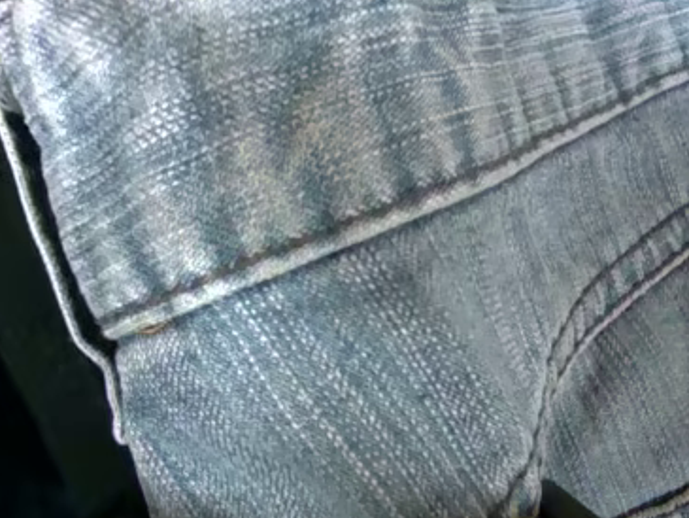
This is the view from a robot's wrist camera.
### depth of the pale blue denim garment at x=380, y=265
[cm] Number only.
8.6

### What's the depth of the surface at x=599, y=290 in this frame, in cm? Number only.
14.7

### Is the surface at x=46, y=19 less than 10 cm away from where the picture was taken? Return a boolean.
true

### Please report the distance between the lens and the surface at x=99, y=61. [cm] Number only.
7.7

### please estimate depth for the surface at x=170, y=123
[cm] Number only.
7.8

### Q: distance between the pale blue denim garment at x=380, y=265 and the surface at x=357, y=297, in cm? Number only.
0.6

